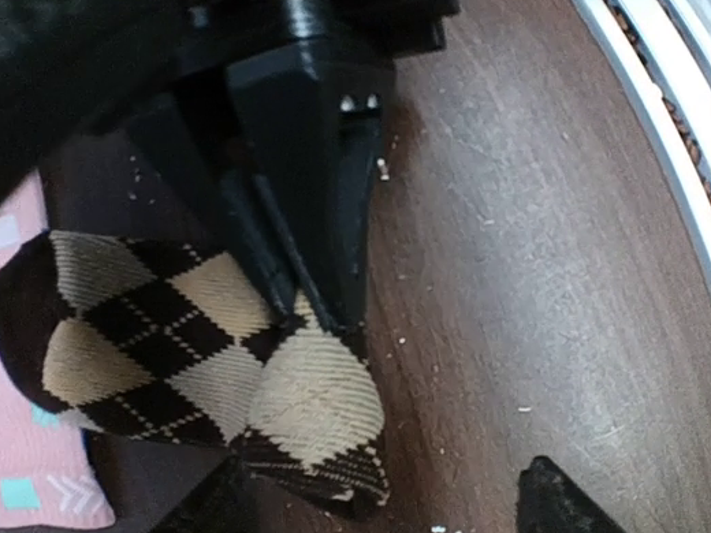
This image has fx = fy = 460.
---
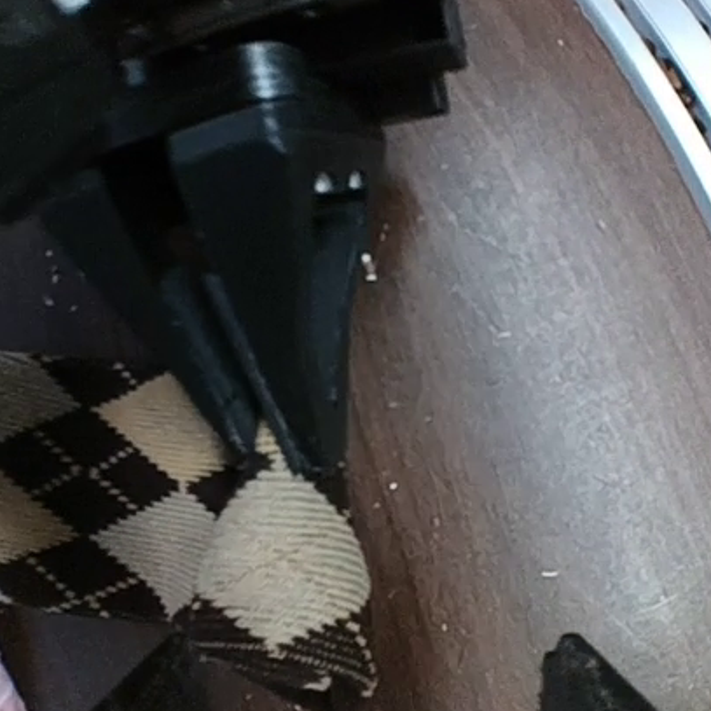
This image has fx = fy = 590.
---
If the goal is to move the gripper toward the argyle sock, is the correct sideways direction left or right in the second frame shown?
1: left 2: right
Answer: 1: left
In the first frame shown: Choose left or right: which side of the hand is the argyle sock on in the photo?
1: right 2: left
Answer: 2: left
